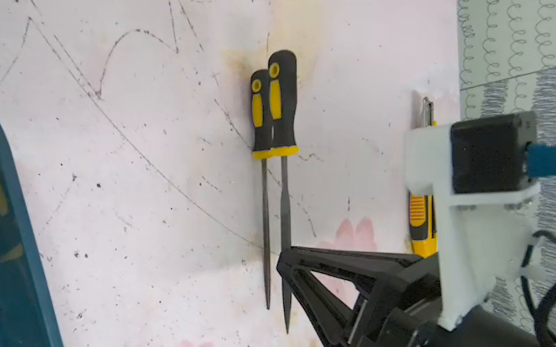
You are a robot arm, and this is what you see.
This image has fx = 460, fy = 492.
the spot at column 10, row 197 distance from lens:
0.165 m
the spot at column 510, row 19 vs the spot at column 302, row 34 closest:
the spot at column 302, row 34
the spot at column 266, row 257 compared to the spot at column 397, row 192, nearer:
the spot at column 266, row 257
sensor-to-spot at column 236, row 188 distance:
0.360 m
distance from camera to the spot at column 449, row 225:
0.245 m
Euclidean distance the spot at column 236, row 188 to the spot at column 510, row 19:
0.507 m
